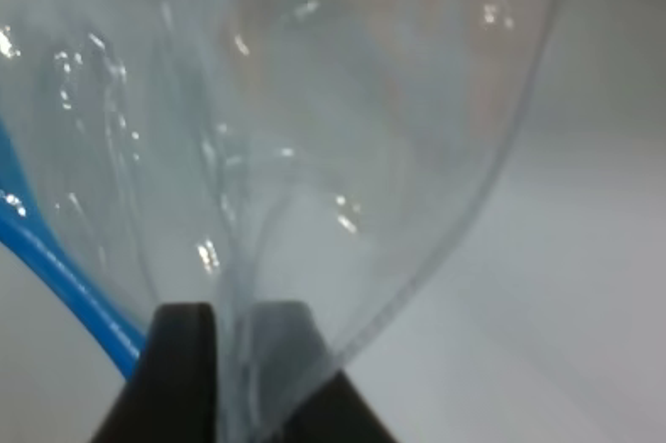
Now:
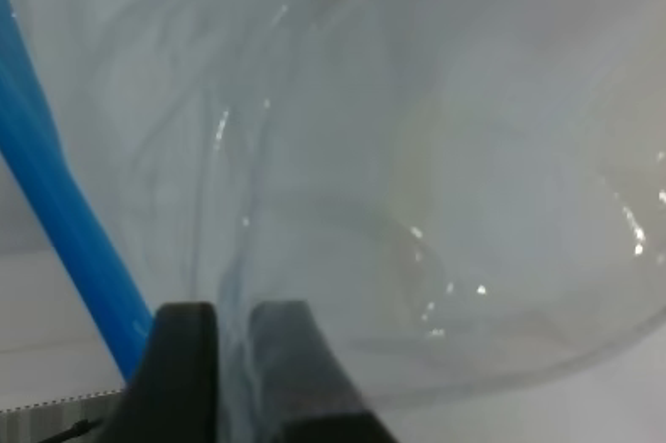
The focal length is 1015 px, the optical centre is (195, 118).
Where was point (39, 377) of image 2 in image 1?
out of view
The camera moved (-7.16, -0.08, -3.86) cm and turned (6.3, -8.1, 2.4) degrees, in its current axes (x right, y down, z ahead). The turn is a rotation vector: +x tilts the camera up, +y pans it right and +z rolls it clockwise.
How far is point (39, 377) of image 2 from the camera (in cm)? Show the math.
In image 1: out of view, so can't triangulate
Estimated depth ≈ 124.0 cm
